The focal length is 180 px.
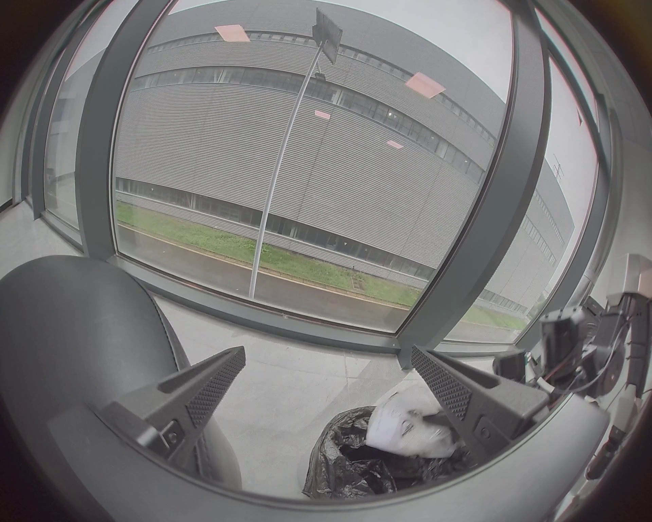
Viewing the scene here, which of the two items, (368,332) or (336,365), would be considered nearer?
(336,365)

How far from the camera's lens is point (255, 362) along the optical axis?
486 millimetres

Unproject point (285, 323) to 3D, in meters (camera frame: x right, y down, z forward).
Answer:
(-0.151, 0.220, 0.614)

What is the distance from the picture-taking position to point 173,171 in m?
0.420

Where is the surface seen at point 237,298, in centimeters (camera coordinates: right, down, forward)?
(-33.5, 13.5, 61.7)

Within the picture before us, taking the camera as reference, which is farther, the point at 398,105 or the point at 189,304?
the point at 189,304

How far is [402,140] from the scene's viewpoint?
424mm

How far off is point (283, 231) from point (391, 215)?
342 mm

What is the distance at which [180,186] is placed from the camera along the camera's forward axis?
17.54 inches

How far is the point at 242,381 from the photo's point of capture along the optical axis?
16.46 inches

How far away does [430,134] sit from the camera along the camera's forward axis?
1.342ft

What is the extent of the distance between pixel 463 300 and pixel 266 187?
2.347ft

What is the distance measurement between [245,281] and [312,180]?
16.63 inches

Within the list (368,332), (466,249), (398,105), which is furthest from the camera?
(368,332)

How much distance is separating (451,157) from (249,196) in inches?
25.53

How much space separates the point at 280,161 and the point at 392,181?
33.0 centimetres

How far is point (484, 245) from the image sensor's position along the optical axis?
0.444 metres

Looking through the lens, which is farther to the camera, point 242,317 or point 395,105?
point 242,317

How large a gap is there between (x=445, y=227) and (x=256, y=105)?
710mm

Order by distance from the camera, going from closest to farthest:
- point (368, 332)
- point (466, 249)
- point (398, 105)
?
point (398, 105)
point (466, 249)
point (368, 332)

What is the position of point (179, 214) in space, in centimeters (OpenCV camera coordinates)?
(-50.3, -16.4, 48.4)

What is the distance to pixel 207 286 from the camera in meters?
0.599

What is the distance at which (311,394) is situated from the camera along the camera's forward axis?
458mm
